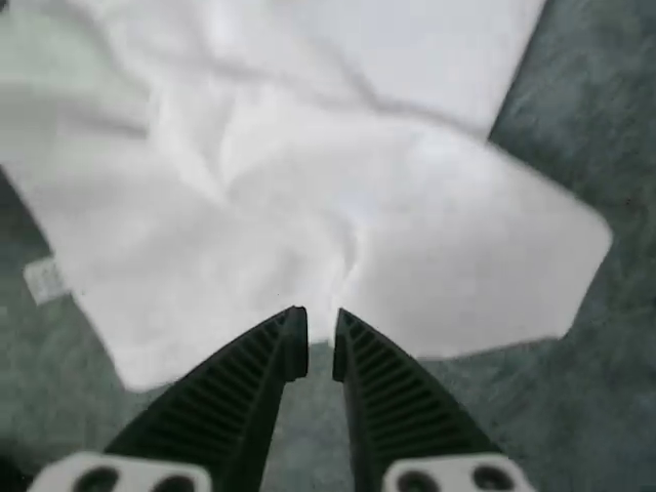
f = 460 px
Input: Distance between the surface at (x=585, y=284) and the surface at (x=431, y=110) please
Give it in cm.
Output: 9.3 centimeters.
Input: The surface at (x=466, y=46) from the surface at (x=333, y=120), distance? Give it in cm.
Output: 4.7 centimeters.
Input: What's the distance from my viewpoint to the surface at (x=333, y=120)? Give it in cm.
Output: 15.3 centimeters.
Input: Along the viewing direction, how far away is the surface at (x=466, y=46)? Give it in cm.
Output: 14.2 centimeters.
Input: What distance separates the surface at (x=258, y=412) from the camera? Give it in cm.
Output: 9.5 centimeters.
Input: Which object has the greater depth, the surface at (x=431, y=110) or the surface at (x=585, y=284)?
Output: The surface at (x=585, y=284).
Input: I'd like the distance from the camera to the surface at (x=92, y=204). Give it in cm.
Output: 17.0 centimeters.
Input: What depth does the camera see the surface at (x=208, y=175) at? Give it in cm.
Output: 16.3 centimeters.
